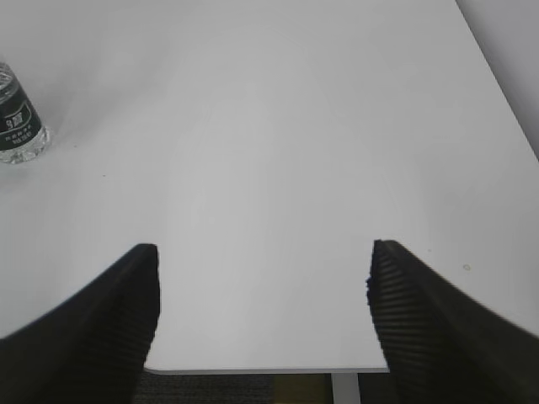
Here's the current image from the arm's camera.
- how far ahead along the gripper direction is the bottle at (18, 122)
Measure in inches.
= 12.1
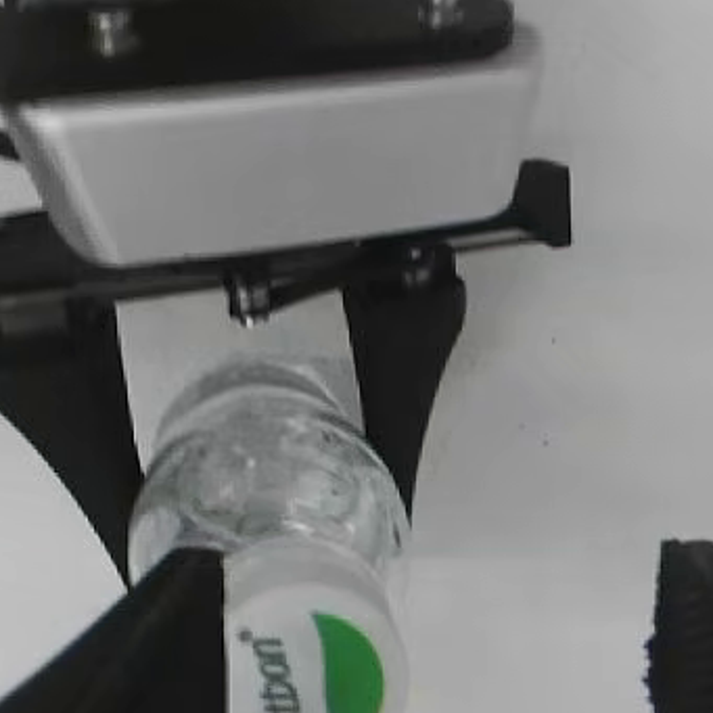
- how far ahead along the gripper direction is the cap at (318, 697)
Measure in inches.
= 0.6
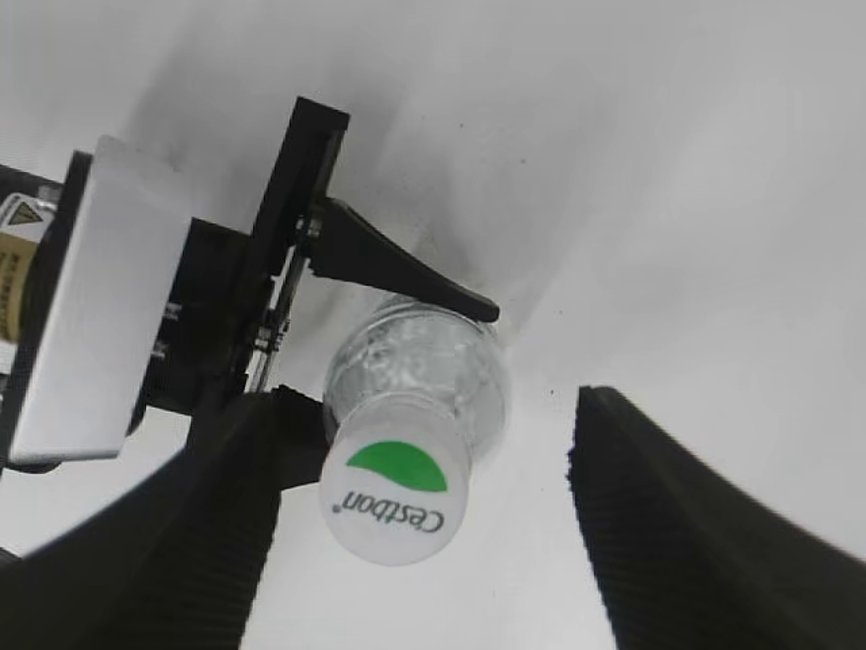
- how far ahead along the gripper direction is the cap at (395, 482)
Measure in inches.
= 0.3
